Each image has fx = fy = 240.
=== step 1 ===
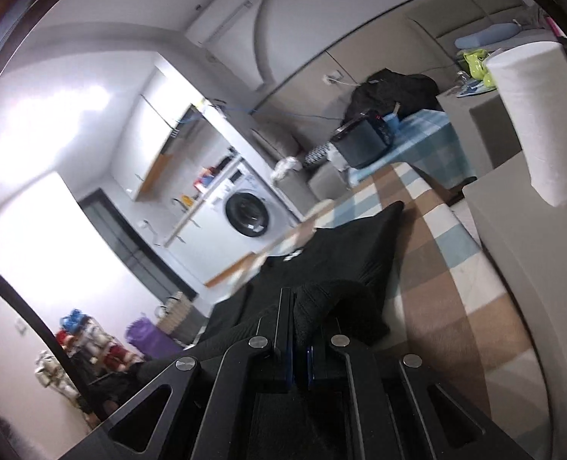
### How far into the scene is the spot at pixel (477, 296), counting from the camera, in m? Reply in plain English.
Looks like 0.16 metres.

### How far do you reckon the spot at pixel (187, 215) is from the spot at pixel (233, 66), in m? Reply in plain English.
Around 1.96 metres, point to point.

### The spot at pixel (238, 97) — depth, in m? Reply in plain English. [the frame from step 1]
It's about 2.36 metres away.

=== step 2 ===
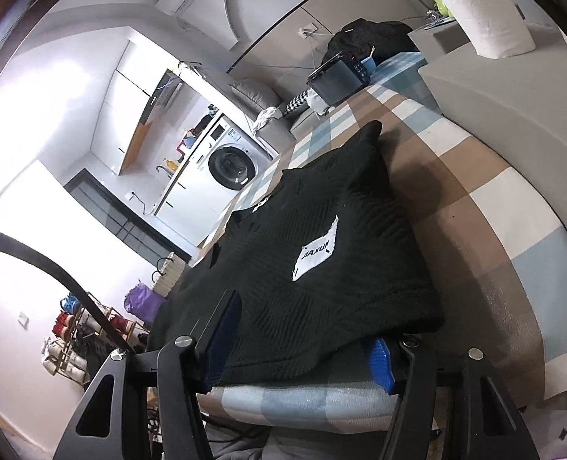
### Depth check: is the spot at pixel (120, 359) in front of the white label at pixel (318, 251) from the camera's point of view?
yep

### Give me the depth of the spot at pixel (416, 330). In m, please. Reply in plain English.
It's roughly 0.09 metres from the lens.

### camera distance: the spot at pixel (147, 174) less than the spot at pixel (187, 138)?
nope

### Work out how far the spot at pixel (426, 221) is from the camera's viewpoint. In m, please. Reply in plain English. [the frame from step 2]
Estimated at 0.15 metres.

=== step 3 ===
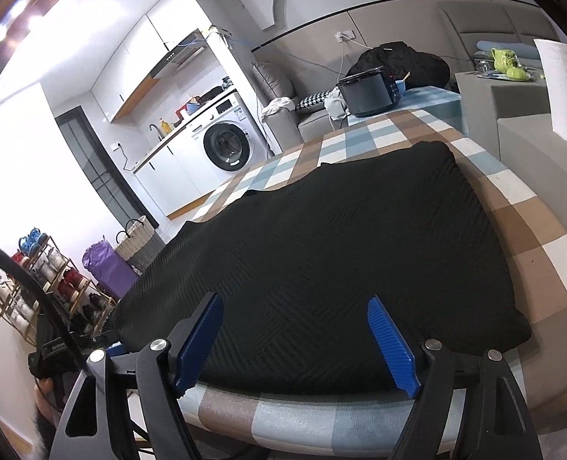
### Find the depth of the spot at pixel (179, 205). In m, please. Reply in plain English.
About 3.07 metres from the camera.

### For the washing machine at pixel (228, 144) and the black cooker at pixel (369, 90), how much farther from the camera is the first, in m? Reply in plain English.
About 1.37 metres further away.

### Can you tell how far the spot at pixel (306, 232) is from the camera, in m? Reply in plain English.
Roughly 0.28 metres.

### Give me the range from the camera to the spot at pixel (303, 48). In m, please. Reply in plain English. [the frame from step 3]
1.88 metres, roughly.

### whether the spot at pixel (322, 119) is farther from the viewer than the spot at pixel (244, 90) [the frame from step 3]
nope

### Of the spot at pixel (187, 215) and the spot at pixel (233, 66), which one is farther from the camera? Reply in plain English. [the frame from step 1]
The more distant is the spot at pixel (187, 215).

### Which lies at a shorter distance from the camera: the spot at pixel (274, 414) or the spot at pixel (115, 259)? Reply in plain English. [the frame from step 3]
The spot at pixel (274, 414) sits closer.

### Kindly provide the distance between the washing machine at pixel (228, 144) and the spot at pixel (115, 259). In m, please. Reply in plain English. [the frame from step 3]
Close to 1.56 metres.

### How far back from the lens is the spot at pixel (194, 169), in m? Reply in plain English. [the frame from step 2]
About 2.58 metres.

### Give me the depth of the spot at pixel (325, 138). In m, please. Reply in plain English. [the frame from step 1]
About 2.27 metres.

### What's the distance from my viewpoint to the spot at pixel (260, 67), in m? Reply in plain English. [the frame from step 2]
2.09 metres or so.

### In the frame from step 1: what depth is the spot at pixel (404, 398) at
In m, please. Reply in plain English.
0.05 metres from the camera.

